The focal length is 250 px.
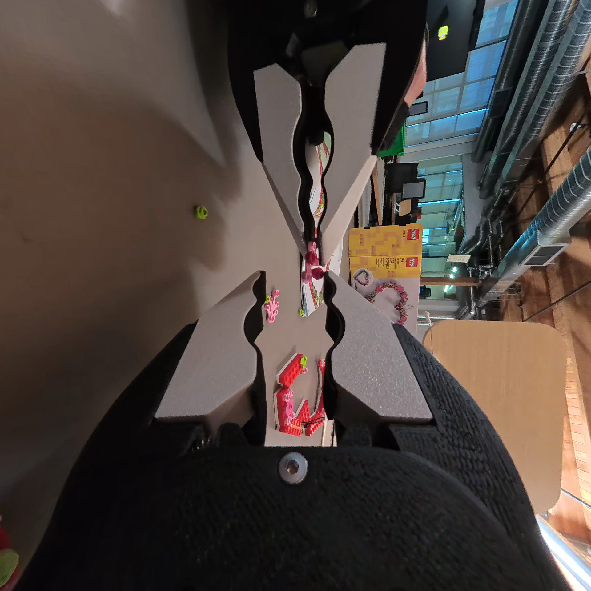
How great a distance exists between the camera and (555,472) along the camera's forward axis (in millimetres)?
438

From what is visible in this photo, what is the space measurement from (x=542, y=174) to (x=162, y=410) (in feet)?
22.09

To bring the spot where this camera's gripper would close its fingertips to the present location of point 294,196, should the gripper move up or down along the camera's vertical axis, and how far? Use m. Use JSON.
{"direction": "up", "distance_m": 0.042}

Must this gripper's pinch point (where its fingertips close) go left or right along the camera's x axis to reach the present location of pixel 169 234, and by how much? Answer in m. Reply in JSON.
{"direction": "left", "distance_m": 0.065}

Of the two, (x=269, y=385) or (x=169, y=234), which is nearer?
(x=169, y=234)

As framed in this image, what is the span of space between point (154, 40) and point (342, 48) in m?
0.09

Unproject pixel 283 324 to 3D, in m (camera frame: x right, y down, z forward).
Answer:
(-0.012, 0.030, 0.257)

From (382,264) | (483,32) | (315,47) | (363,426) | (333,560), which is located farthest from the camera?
(483,32)

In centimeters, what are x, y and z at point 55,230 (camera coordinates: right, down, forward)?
(-8.4, -2.3, 8.7)

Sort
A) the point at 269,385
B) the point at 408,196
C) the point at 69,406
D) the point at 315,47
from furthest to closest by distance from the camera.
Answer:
the point at 408,196 > the point at 269,385 > the point at 315,47 > the point at 69,406

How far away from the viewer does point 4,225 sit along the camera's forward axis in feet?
0.25

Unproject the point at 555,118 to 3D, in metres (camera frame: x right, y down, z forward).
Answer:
(4.622, -3.148, 4.414)

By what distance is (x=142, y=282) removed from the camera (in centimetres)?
11.7

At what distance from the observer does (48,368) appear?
0.284 ft

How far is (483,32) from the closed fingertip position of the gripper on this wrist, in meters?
8.05

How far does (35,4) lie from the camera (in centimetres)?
8.1

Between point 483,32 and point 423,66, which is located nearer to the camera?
point 423,66

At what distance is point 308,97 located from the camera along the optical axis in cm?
12.5

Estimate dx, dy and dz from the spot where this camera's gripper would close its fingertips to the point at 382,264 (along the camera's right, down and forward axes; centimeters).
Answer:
(17.9, -5.0, 35.9)

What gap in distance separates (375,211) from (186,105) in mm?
3220

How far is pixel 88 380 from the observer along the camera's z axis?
0.10 m

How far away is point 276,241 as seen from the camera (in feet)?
0.78

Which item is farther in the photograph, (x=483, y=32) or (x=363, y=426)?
(x=483, y=32)

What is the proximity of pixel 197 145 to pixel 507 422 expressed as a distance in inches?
24.35

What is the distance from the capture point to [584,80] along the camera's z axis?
147.59 inches

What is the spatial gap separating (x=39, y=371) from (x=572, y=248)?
19.118 feet
